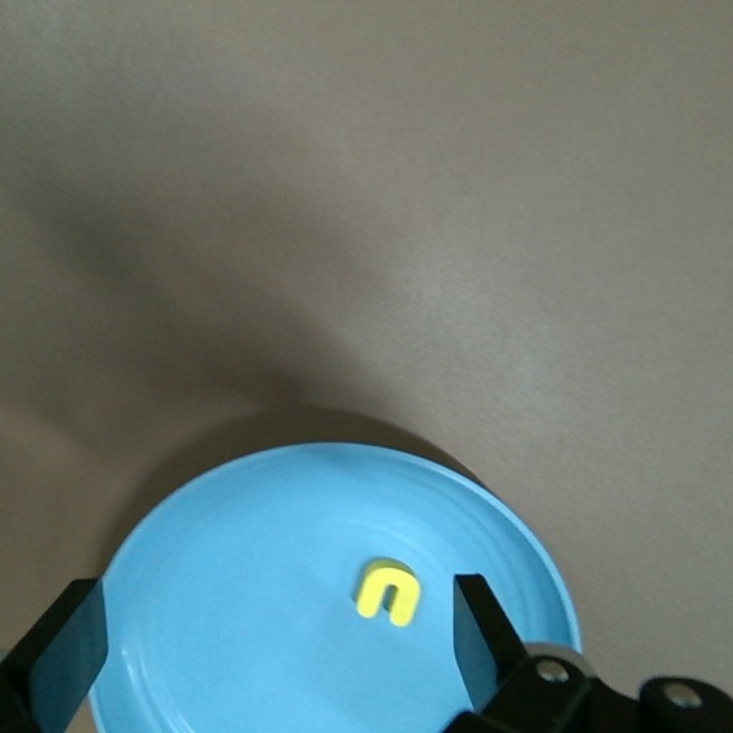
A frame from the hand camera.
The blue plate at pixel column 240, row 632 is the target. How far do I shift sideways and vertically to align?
2.2 cm to the left and 6.2 cm down to line up with the blue plate.
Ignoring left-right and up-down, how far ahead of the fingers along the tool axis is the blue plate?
Roughly 8.0 cm ahead of the tips.
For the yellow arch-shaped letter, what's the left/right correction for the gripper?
That's 3.8 cm to the right.
